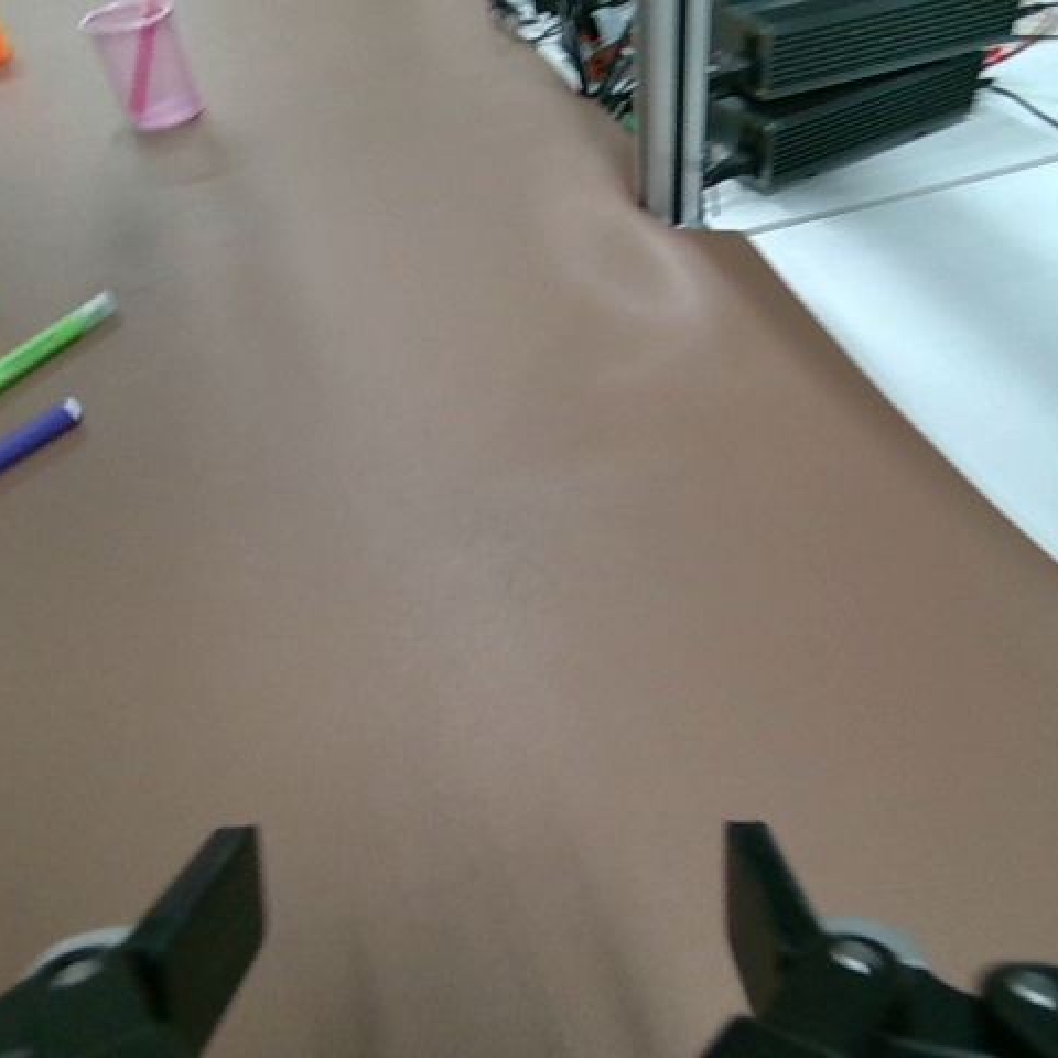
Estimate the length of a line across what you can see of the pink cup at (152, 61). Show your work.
Real size: about 7.6 cm
Edge pixels: (107, 74), (181, 53)
Size in the image = sqrt((181 - 107)^2 + (74 - 53)^2) = 77 px
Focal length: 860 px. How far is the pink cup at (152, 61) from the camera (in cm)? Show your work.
Distance from the camera = focal length * real size / size in the image = 860 * 7.6 / 77 = 84.9 cm
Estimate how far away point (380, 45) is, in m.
1.005
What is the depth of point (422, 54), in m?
0.976
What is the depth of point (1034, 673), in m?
0.378
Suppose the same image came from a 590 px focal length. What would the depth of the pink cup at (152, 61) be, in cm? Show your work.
Distance from the camera = focal length * real size / size in the image = 590 * 7.6 / 77 = 58.2 cm
